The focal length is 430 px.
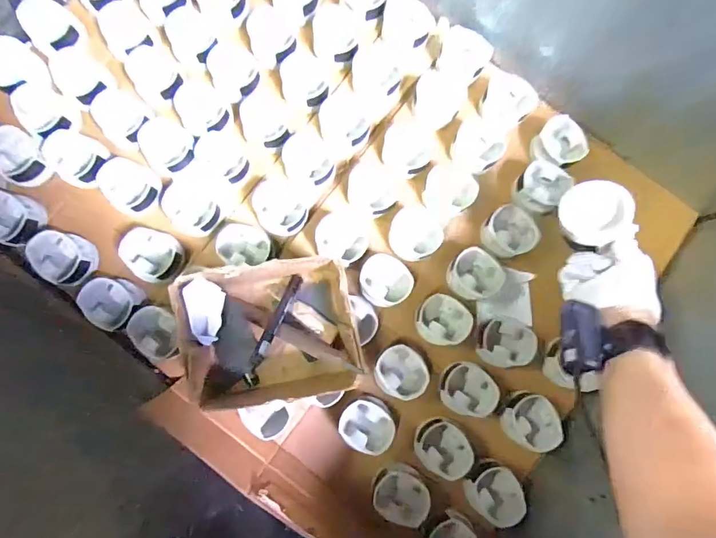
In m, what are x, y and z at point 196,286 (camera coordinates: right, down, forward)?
(-0.198, 0.021, 0.527)

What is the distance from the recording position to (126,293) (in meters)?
0.63

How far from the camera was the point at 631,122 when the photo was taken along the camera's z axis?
26.59 inches

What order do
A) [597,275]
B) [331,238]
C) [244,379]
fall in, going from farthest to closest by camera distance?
[331,238], [244,379], [597,275]

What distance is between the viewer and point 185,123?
670 mm

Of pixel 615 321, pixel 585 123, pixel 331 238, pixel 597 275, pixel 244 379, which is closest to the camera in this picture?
pixel 615 321

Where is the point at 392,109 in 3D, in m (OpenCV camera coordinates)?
(0.056, -0.258, 0.695)

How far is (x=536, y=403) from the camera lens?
631mm

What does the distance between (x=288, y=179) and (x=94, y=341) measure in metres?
0.37

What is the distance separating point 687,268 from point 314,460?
0.60 meters

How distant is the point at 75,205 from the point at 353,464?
0.59m

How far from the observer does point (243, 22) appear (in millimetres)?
698

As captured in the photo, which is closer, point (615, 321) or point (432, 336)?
point (615, 321)

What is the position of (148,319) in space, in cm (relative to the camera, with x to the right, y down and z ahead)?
(-29.9, 7.2, 61.7)

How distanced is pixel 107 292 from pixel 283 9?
522mm

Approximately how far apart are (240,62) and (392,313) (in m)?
0.47

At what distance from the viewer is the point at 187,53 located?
0.69 meters

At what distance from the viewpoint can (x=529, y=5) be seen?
642 millimetres

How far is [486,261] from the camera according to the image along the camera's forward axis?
64.8 centimetres

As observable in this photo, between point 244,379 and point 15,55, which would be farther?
point 15,55

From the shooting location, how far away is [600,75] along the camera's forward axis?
65.4 cm

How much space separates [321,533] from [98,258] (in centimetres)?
51.2
